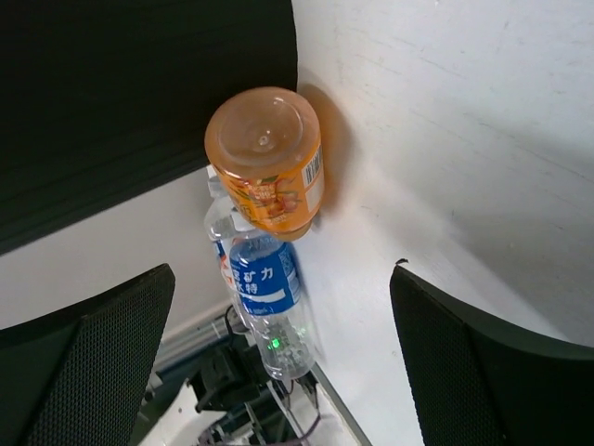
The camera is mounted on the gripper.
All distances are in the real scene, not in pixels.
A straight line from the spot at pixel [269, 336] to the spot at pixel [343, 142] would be 0.264 m long.
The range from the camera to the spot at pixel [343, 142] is 0.211 m.
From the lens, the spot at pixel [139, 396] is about 0.116 m away.
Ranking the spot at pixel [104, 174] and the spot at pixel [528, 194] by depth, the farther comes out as the spot at pixel [104, 174].
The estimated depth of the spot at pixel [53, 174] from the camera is 0.181 m.
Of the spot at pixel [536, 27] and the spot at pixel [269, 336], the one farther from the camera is the spot at pixel [269, 336].
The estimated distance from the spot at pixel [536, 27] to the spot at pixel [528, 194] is 0.051 m.
